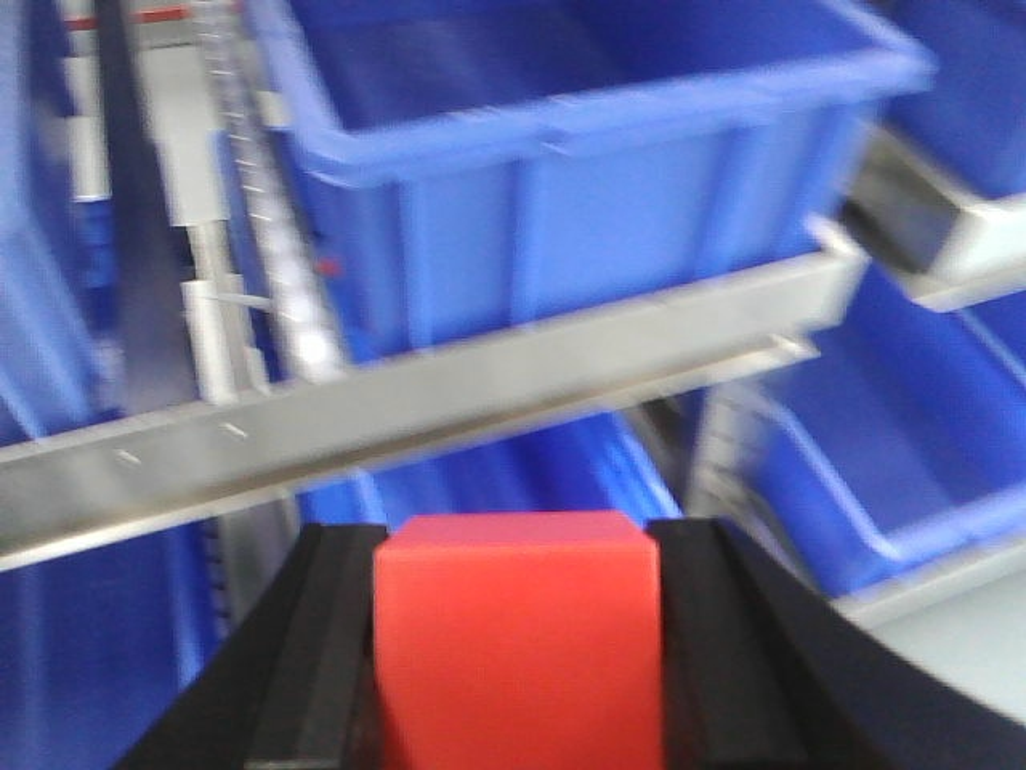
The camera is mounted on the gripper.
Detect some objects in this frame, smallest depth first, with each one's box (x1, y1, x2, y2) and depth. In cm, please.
blue plastic bin: [245, 0, 930, 355]; 41.8 cm
metal frame rack: [0, 0, 866, 569]; 48.1 cm
blue plastic bin: [890, 0, 1026, 199]; 62.0 cm
blue plastic bin: [301, 414, 681, 529]; 87.3 cm
blue plastic bin: [0, 526, 216, 770]; 87.7 cm
blue plastic bin: [749, 270, 1026, 595]; 111.6 cm

